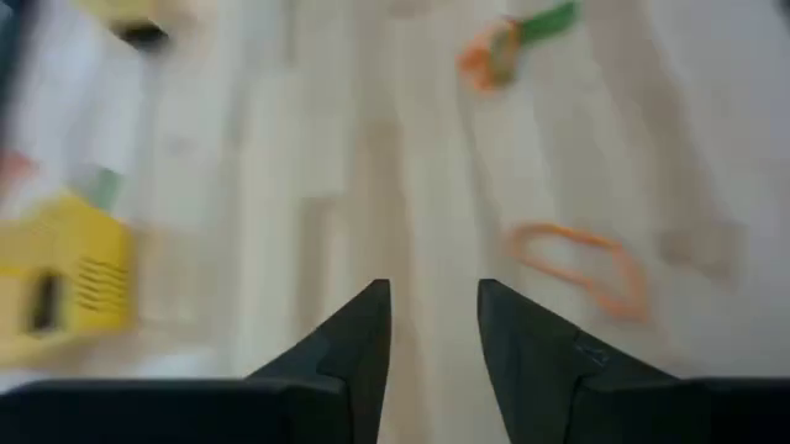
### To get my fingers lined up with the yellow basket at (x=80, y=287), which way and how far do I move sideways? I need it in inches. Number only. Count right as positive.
-9.3

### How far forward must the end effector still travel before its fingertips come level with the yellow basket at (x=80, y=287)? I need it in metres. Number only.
0.151

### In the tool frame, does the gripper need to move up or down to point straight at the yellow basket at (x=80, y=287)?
down

